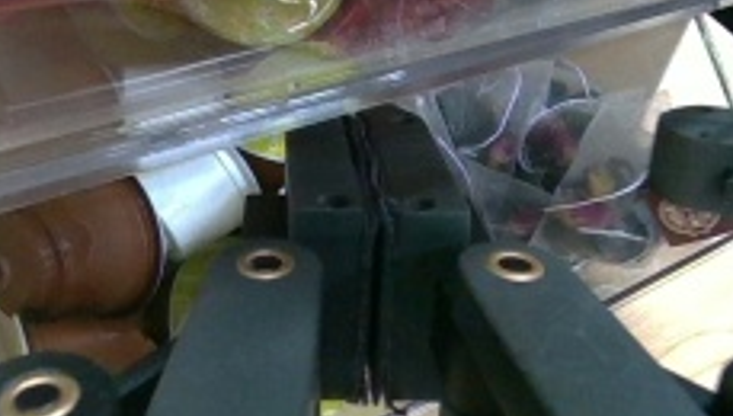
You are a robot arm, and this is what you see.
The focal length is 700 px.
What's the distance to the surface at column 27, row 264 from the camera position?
16.7 cm or so.
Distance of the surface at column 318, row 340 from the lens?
That's 6.7 cm.
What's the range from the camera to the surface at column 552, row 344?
Roughly 6.7 cm.
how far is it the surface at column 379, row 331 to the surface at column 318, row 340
Straight line: 2.3 cm.
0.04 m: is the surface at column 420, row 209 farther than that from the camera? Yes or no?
Yes.
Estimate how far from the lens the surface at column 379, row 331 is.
About 9.0 cm.
